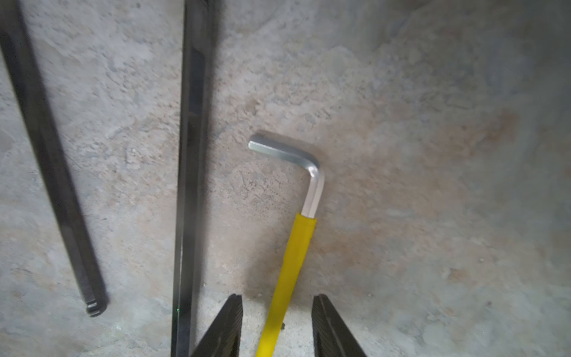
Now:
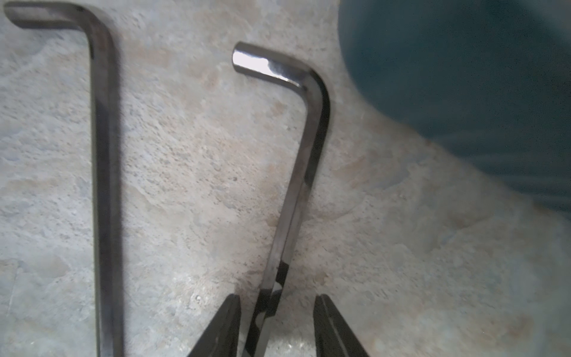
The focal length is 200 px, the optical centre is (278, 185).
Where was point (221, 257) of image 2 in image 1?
[147, 106]
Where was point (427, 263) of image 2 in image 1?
[377, 71]
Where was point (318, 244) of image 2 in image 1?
[246, 72]
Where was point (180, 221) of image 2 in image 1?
[98, 74]
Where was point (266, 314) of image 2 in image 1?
moved
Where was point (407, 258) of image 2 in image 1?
[351, 69]
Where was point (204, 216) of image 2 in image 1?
[119, 63]
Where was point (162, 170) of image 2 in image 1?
[63, 15]
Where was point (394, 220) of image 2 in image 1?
[331, 23]
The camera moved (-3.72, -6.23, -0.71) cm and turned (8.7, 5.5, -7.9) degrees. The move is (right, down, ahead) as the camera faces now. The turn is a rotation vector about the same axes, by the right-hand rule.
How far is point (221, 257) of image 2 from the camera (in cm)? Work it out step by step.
In image 1: (147, 106)
Lens distortion: small
With the camera's turn undone = (147, 106) rotated by (-8.7, -5.5, 7.9) degrees = (137, 117)
Disparity in y = 117 - 257 = -140 px
Pixels from centre = 117 - 185 = -68 px
Depth = (focal length * move down - pixels from centre * move ahead) / disparity = (200 * (-6.23) - (-68) * (-0.71)) / (-140) = (-1246 - 48.28) / (-140) = -1294.28 / (-140) = 9.2 cm
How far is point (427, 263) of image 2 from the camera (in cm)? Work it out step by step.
In image 1: (377, 71)
Lens distortion: small, but non-square pixels can throw off triangulation
Estimated depth ~ 10.1 cm
